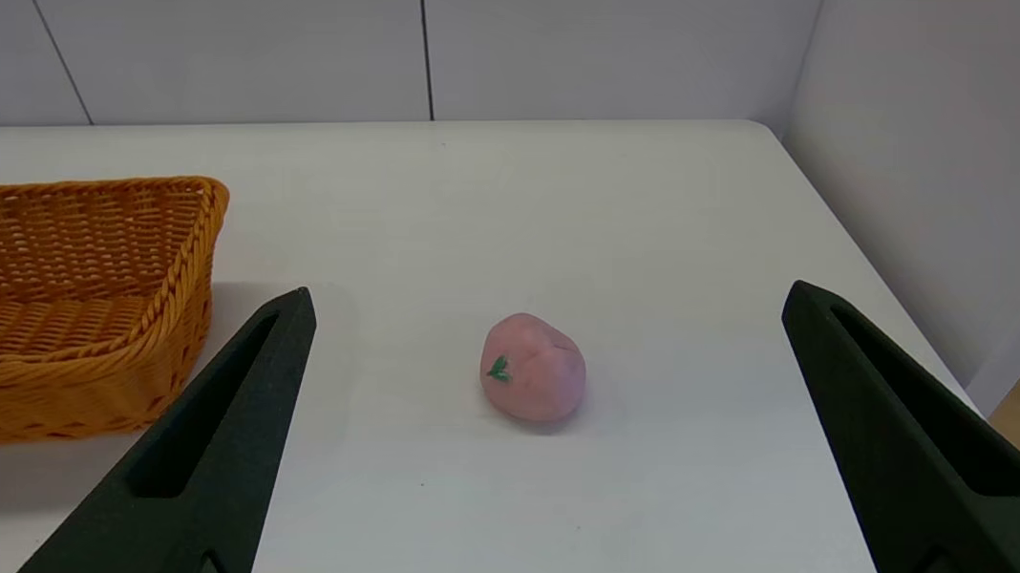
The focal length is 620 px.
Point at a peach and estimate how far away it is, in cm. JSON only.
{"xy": [534, 368], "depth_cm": 30.7}
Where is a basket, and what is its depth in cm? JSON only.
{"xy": [42, 298], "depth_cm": 41.6}
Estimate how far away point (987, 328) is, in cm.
37.5
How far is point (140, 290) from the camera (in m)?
0.42
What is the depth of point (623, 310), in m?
0.40
